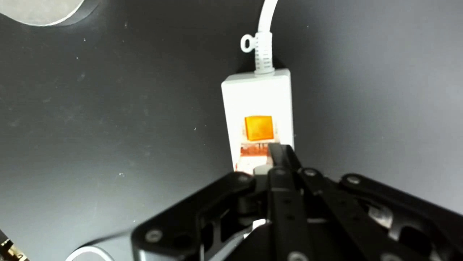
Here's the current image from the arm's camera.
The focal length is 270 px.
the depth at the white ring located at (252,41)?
about 21.4 centimetres
